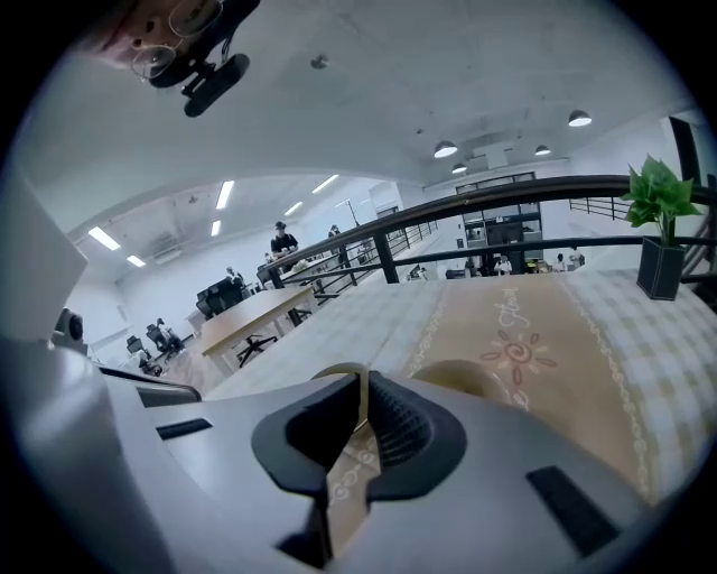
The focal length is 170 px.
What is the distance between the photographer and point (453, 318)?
0.338 metres

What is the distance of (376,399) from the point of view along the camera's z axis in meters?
0.088

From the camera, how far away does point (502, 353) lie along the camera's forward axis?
0.696ft

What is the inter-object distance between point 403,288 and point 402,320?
0.191 m

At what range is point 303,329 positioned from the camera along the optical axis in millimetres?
537

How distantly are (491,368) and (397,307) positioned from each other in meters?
0.291

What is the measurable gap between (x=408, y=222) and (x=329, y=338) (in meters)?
0.572

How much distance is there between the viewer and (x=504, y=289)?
35.5 cm

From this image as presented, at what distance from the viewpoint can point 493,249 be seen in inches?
22.12

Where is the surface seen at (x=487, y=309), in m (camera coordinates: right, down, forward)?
(0.270, 0.048, 0.318)

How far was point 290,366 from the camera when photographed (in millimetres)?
367

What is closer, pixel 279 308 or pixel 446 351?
pixel 446 351

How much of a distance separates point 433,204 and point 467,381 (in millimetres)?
641

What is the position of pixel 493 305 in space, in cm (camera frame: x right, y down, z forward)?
(29.0, 3.9, 32.2)

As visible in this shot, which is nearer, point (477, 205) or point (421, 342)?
point (421, 342)

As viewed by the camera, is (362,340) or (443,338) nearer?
(443,338)

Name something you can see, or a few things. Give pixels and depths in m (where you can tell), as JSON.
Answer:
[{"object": "smaller bowl", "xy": [464, 379], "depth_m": 0.178}, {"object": "larger bowl", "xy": [334, 372]}, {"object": "railing", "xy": [503, 197], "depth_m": 0.442}, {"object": "potted plant", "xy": [662, 241]}]

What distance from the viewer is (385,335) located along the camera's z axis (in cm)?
36.6
